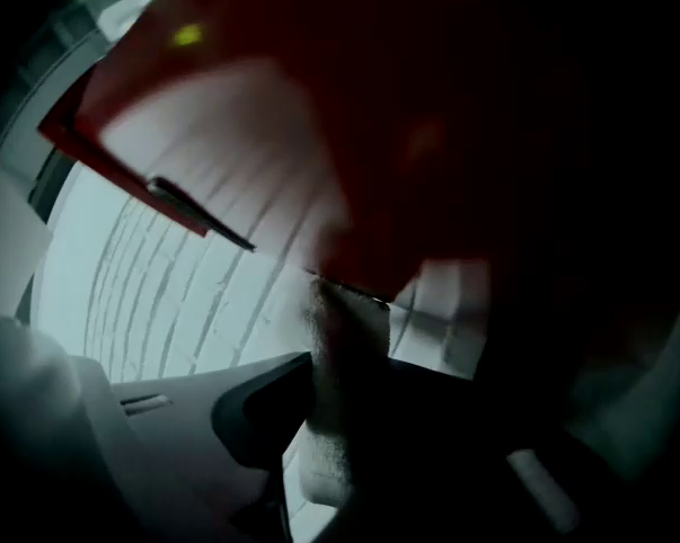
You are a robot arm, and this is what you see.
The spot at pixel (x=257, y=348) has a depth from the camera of 8.1 inches.
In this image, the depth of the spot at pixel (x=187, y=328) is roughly 8.2 inches.
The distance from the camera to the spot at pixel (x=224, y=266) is 8.9 inches.
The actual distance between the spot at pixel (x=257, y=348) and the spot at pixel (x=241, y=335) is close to 1.2 inches.
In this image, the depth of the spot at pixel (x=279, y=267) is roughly 9.0 inches.
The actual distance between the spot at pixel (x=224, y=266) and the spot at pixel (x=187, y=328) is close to 4.7 inches.
